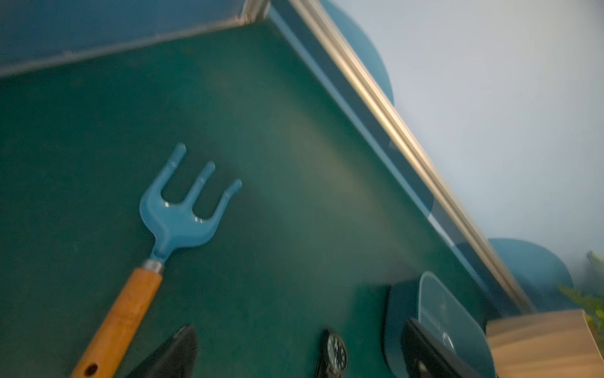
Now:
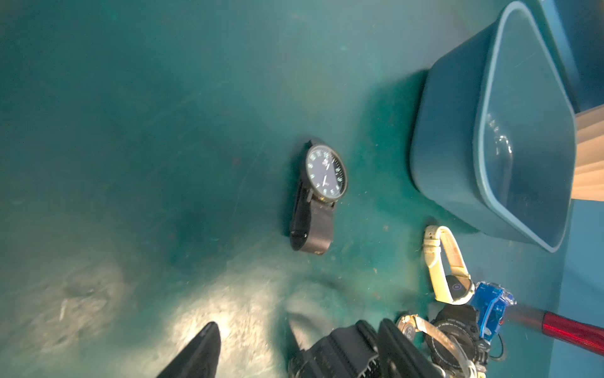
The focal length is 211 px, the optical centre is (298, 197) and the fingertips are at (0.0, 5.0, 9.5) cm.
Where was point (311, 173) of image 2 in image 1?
[329, 353]
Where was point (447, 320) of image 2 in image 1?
out of view
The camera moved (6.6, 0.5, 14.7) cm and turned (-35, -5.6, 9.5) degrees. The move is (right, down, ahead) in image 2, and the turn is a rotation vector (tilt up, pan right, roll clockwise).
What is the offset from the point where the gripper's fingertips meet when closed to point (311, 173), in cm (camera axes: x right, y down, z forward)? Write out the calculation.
Same point in image 1: (329, 353)
Lens distortion: small
With the camera's turn undone = (329, 353) rotated by (35, 5.6, -9.5) degrees = (354, 197)
Shift in x = 354 - 311 = 43 px
Pixels from centre = 354 - 298 = 56 px
Depth = (focal length * move right - pixels from centre * move ahead) / shift = (211 * 6.6 - 56 * 14.7) / 43 = (1392.6 - 823.2) / 43 = 569.4 / 43 = 13.2 cm
Right of the camera = (x - centre x) * depth / focal length = (311 - 298) * 13.2 / 211 = 0.8 cm
Down from the camera = (y - centre y) * depth / focal length = (173 - 197) * 13.2 / 211 = -1.5 cm
From the fingertips = (right, down, depth) - fingertips = (0.8, -1.5, 13.2) - (0.0, 5.0, 9.5) = (0.8, -6.5, 3.7) cm
Between the fingers? no
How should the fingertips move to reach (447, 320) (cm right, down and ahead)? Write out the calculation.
Same point in image 1: out of view, so can't triangulate
Depth: about 22.2 cm
Right of the camera: about 15.8 cm
Down from the camera: about 12.1 cm
From the fingertips = (right, down, depth) - fingertips = (15.8, 12.1, 22.2) - (0.0, 5.0, 9.5) = (15.8, 7.1, 12.7) cm
Between the fingers? no
